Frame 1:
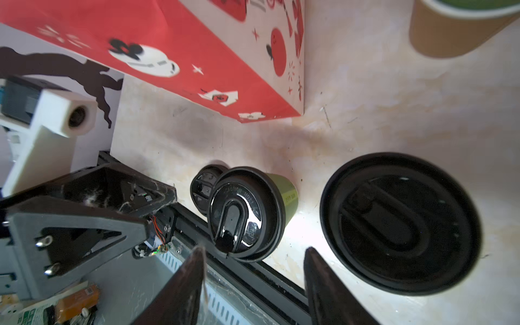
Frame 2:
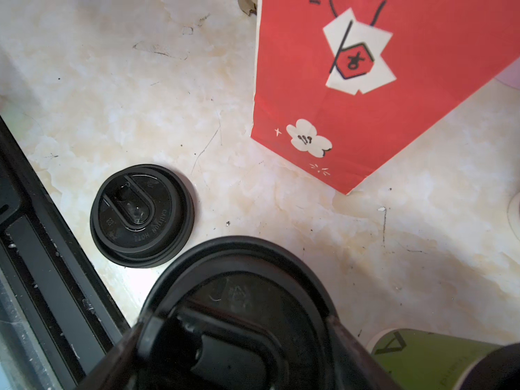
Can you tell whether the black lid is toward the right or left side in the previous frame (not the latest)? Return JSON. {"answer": "right"}
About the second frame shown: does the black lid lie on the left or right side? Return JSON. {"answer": "left"}
